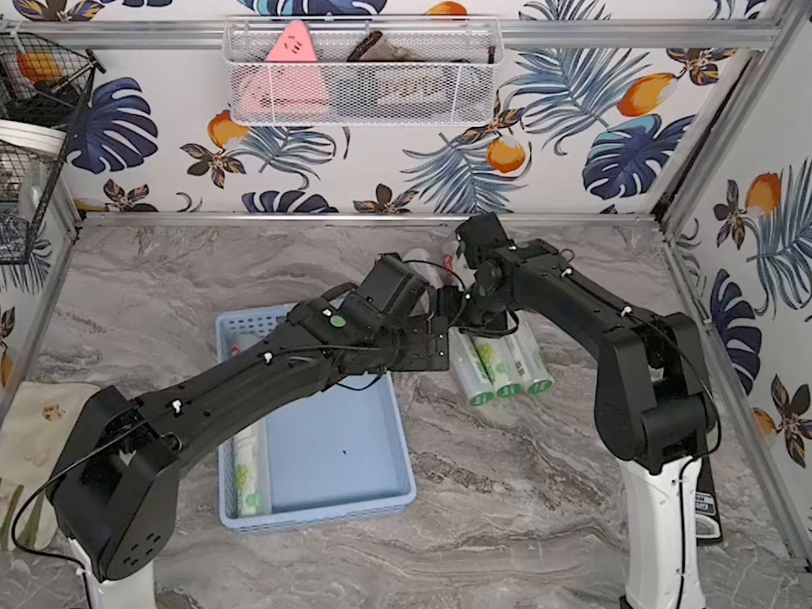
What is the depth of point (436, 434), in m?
0.96
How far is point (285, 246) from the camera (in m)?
1.20
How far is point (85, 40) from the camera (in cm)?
96.2
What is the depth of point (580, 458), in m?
0.93
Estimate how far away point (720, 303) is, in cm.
112.3
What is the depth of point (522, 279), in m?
0.74
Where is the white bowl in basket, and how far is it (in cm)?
(13, 140), 79.6 cm
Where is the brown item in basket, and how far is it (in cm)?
(374, 48), 92.3 cm
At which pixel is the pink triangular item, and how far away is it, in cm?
(285, 86), 88.7 cm
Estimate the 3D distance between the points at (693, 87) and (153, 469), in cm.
105.5
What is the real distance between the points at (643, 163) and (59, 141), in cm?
101.2
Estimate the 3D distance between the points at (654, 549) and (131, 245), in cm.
97.6
